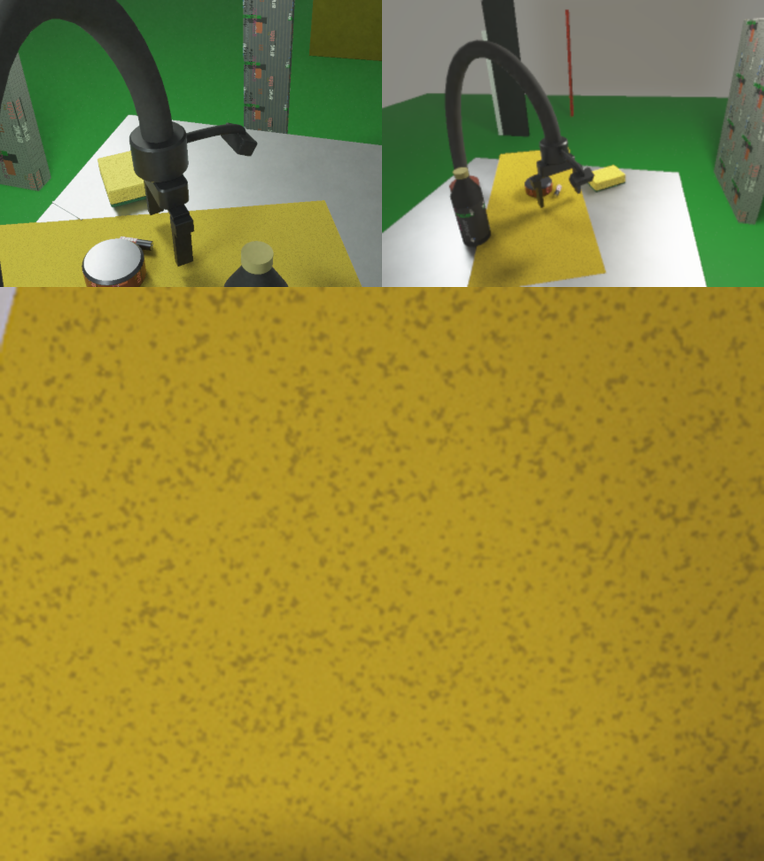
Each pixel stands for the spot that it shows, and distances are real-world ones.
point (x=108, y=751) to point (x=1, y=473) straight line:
3.8 centimeters
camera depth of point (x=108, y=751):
15.3 centimeters
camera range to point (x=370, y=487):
14.0 centimeters
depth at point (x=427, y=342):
13.3 centimeters
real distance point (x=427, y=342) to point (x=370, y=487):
1.7 centimeters
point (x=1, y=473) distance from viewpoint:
13.8 centimeters
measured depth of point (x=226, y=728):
15.2 centimeters
